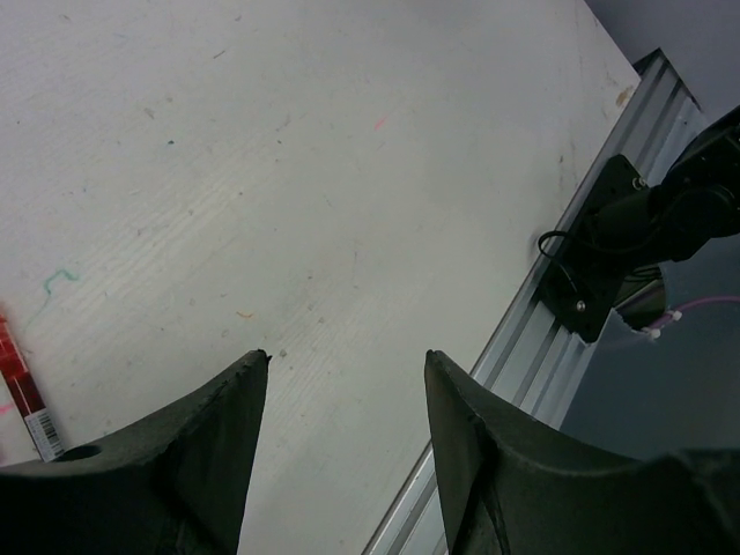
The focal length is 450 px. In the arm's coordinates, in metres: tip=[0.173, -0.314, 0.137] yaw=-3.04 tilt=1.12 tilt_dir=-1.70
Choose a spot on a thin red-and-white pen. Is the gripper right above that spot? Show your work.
Thin red-and-white pen: pixel (23, 399)
Where the gripper would land: (265, 367)
Offset right in the picture ≈ -0.111 m
Offset up in the picture ≈ -0.017 m
Picture right, in the arm's axes = (cos(yaw), sin(yaw)) = (cos(-3.04), sin(-3.04)) = (-0.995, -0.101)
Picture up, in the arm's axes = (-sin(yaw), cos(yaw)) = (0.101, -0.995)
Move = offset right × picture right + offset up × picture up = -0.111 × (-0.995, -0.101) + (-0.017) × (0.101, -0.995) = (0.109, 0.028) m
Goal = tip + move = (0.173, -0.314) + (0.109, 0.028) = (0.282, -0.286) m
Length of the move = √(0.109² + 0.028²) = 0.113 m
Lined up (within 0.02 m)? 0.113 ≥ 0.02, so no
